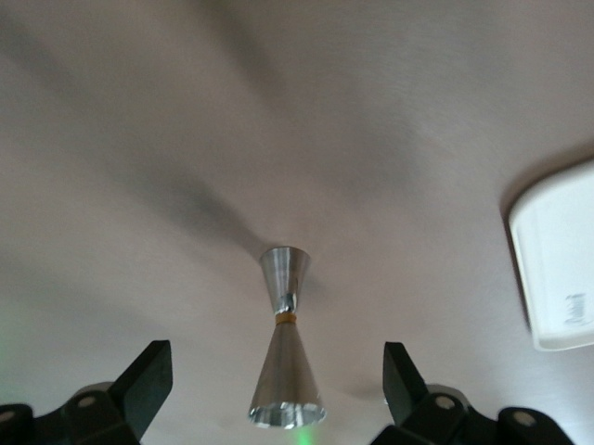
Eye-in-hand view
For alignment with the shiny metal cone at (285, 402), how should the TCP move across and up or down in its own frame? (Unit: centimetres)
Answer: Right 0.2cm, down 3.8cm.
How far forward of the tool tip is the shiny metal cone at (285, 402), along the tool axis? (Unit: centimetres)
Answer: 3.0cm.
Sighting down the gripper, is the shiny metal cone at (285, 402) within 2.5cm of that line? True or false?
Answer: False.
